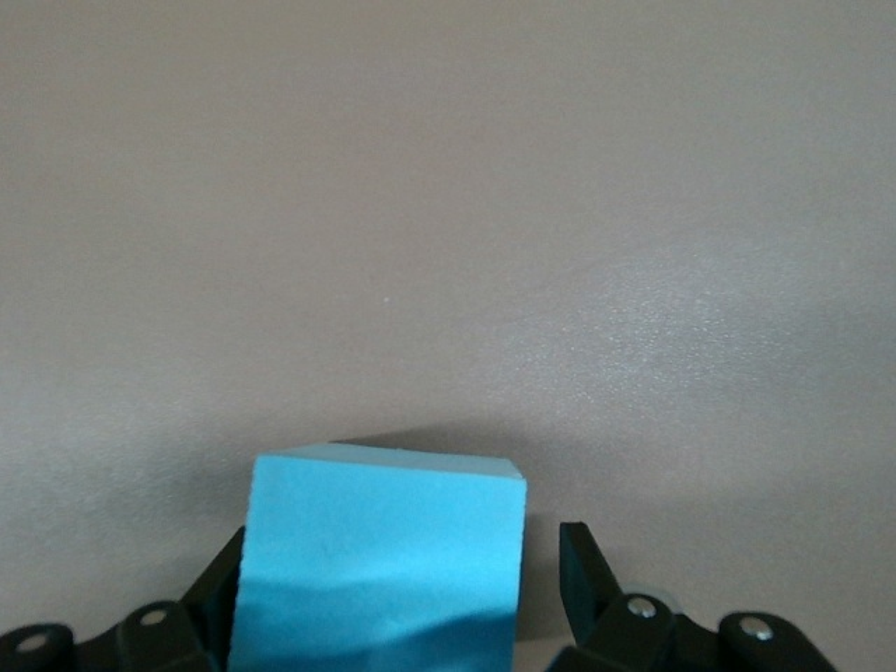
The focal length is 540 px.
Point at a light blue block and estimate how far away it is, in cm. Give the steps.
Location: (384, 553)
Edge pixels: (244, 554), (519, 575)
Apparent size = sqrt((519 - 244)**2 + (575 - 554)**2) = 276 px
True size ~ 5.8 cm
Distance = focal length * true size / apparent size = 540 * 5.8 / 276 = 11.3 cm
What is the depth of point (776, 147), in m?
0.19
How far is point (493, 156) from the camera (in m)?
0.19
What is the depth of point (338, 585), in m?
0.11
